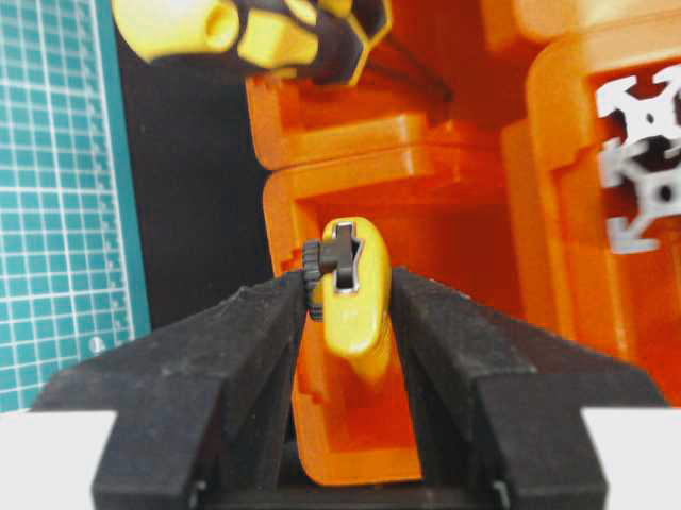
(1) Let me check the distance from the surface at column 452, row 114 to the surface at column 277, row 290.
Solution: 26.2 cm
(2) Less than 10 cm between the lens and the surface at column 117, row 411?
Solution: Yes
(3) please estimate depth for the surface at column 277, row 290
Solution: 12.6 cm
